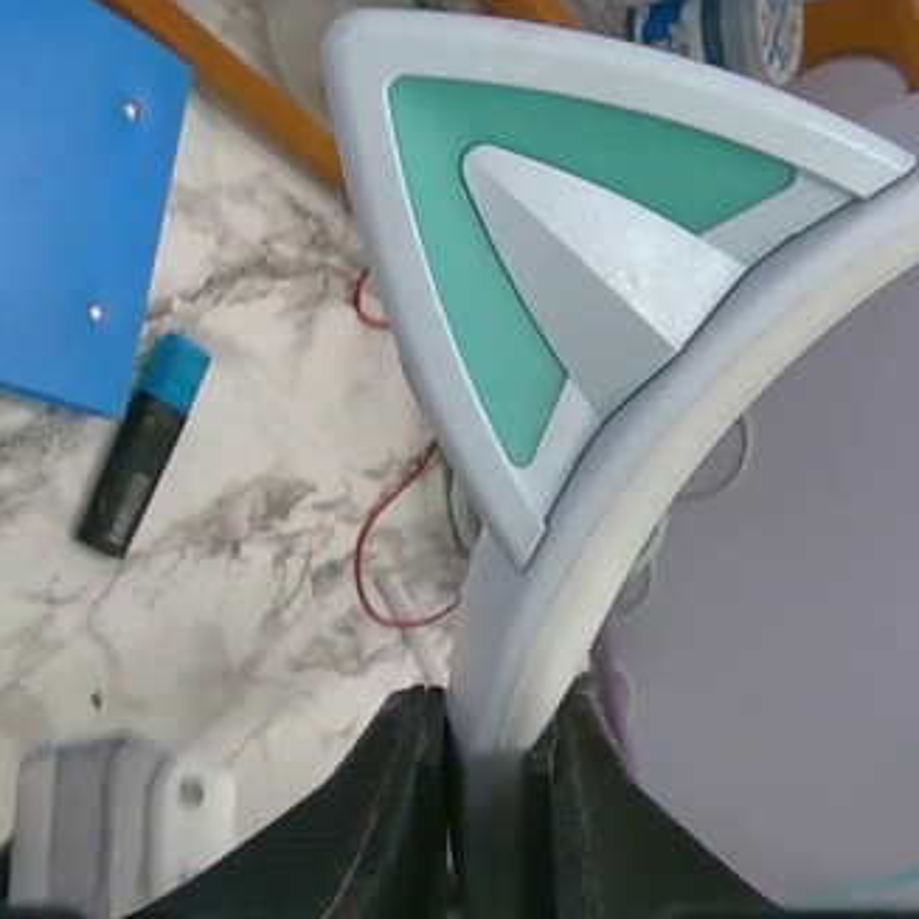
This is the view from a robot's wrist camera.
Along the gripper's pointing direction, how far is the fingertip plane from the cat ear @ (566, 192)?
0.6 inches
Relative to the hand, does the teal headphones @ (614, 234) fall on the left or right?
[A] left
[B] right
[B]
Give the along-axis distance from the fingertip plane to the teal headphones @ (614, 234).
0.5 inches
Lateral offset, tool tip to the cat ear?
Right: 0.3 inches
